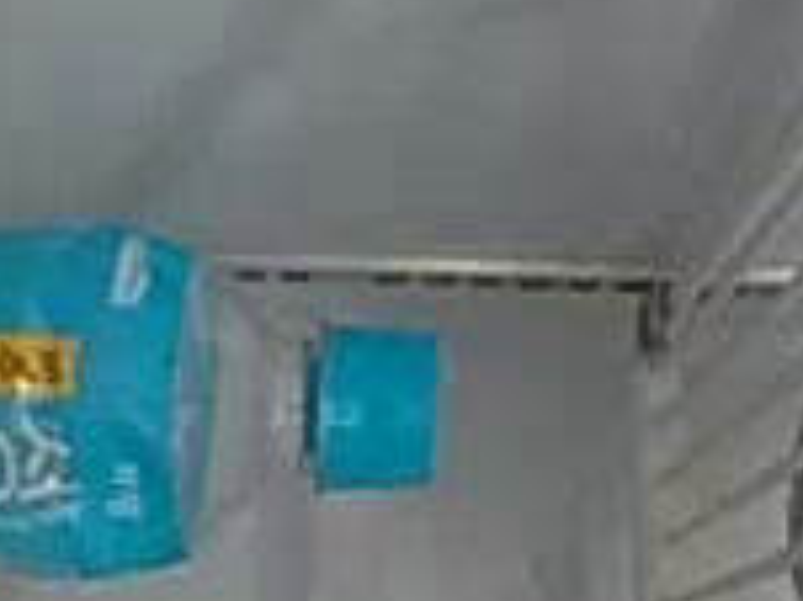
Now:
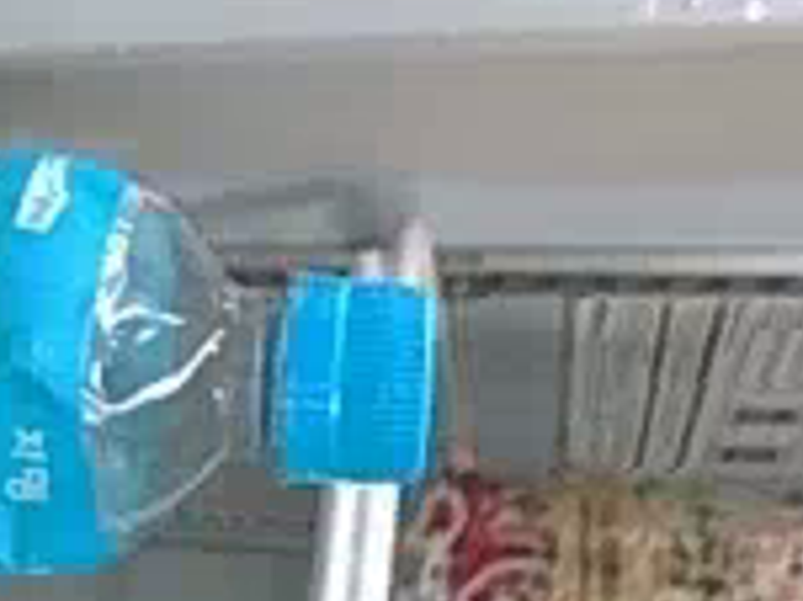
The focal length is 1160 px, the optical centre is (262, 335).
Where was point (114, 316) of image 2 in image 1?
moved
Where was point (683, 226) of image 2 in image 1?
out of view
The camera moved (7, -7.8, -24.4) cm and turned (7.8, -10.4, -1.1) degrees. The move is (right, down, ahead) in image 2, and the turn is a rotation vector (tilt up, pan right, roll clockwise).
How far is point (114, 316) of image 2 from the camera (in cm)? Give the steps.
Match in image 1: it moved, so can't triangulate
Depth by eye ~ 15.4 cm
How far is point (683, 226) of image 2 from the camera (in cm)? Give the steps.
Match in image 1: out of view, so can't triangulate
Depth by eye ~ 28.1 cm
